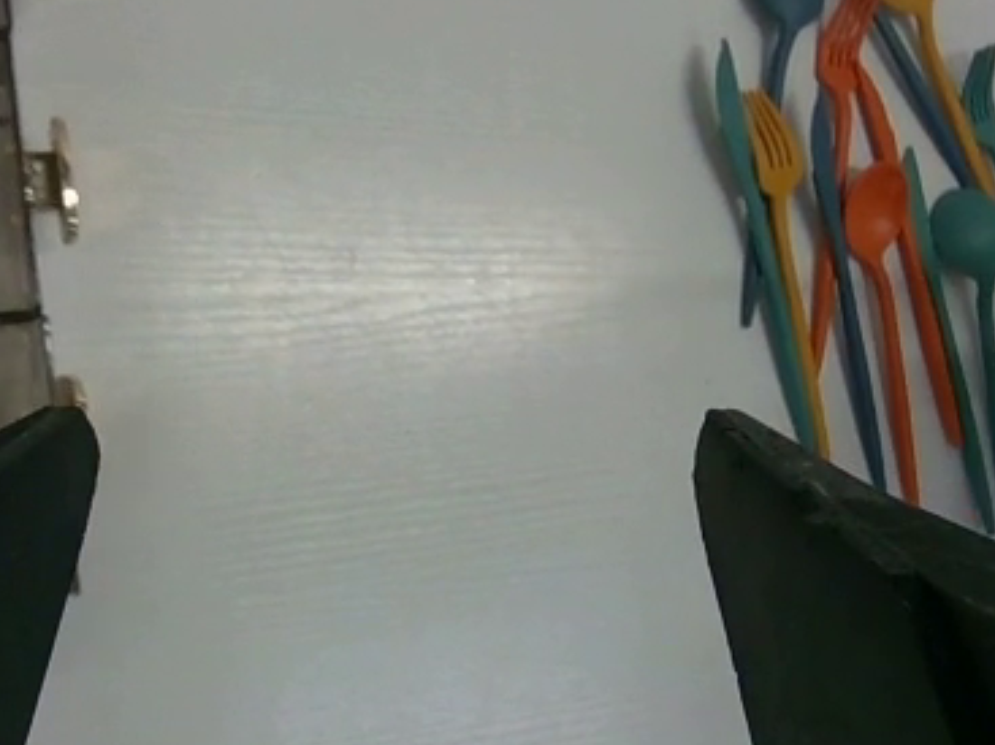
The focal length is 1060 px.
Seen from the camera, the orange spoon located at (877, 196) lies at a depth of 47.1 centimeters.
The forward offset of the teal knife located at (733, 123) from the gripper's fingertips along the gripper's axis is 26.1 centimeters.
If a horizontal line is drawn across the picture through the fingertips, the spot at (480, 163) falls above it.
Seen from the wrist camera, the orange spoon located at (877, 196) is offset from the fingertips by 20.5 centimeters to the right.
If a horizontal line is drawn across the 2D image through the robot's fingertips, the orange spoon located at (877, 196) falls above it.
